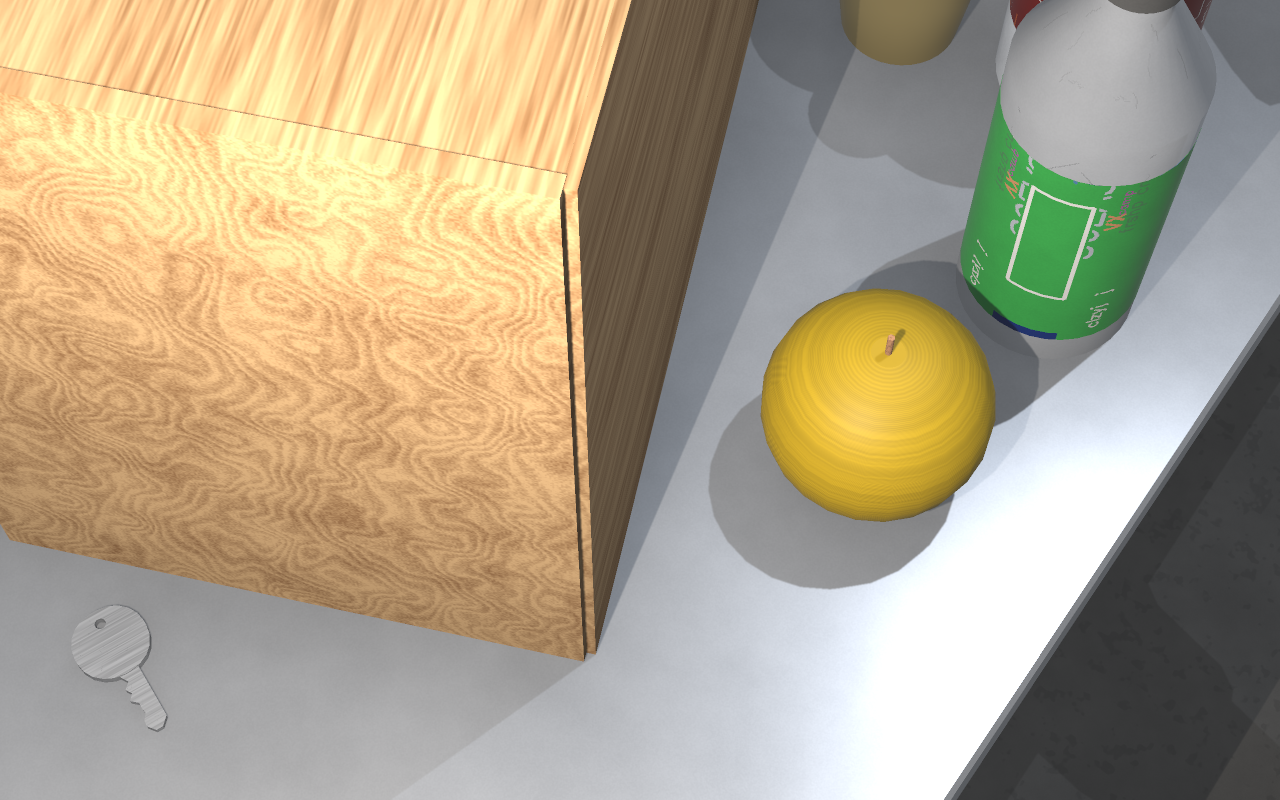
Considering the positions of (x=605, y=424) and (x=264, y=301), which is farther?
(x=605, y=424)

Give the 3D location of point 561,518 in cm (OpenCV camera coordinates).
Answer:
(-2.4, 3.7, 69.4)

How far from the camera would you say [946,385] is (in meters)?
0.77

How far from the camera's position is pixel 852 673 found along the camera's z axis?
2.613ft

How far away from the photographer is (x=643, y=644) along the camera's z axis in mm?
801

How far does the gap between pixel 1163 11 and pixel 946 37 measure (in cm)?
21.2

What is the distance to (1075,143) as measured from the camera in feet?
2.41

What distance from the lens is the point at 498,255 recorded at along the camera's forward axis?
1.842 ft

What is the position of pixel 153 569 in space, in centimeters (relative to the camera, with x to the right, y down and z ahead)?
(-17.7, 6.2, 81.4)

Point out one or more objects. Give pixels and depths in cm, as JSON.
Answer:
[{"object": "key", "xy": [118, 656], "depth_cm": 79.5}]

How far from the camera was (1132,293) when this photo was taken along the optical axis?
32.94 inches

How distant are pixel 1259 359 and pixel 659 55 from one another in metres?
1.05

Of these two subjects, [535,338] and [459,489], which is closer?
[535,338]

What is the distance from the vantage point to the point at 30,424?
2.368 ft

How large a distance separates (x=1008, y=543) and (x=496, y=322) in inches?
11.65

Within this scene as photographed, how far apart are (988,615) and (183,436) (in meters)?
0.30

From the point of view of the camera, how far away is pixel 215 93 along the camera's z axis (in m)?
0.55

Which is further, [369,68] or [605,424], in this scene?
[605,424]
